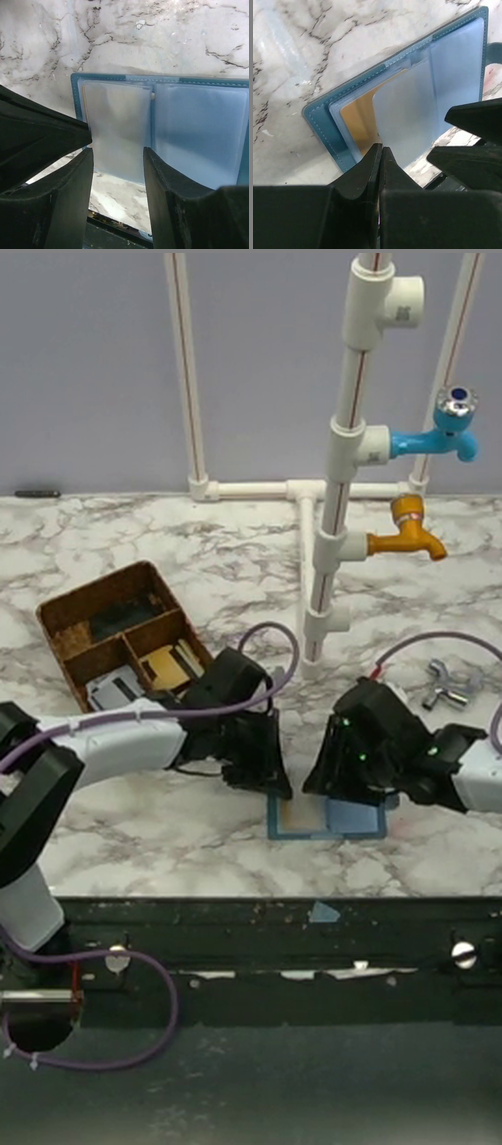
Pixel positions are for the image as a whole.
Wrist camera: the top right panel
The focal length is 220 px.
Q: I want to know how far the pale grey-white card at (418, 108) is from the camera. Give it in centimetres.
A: Maybe 17.5 centimetres.
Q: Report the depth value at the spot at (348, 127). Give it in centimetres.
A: Somewhere near 14.5 centimetres.
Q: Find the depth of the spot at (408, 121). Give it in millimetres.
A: Its depth is about 174 millimetres.
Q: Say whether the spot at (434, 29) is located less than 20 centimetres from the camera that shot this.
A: Yes
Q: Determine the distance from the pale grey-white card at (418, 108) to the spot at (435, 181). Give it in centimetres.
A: approx 16.1 centimetres
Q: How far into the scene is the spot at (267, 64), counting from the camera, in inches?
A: About 4.1 inches.
